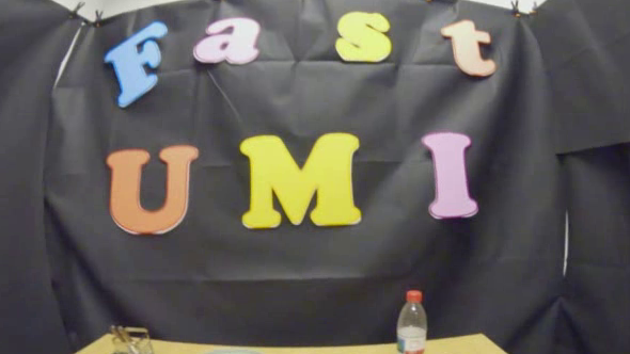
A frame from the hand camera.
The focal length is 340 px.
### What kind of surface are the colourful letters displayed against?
A black fabric-like backdrop

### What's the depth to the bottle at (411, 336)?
594 mm

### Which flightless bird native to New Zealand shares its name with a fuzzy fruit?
The kiwi

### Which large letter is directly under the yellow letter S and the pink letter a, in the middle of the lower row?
The letter M

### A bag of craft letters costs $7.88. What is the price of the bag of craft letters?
The bag of craft letters costs $7.88.

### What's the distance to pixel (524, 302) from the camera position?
904 mm

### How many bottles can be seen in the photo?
There is one bottle.

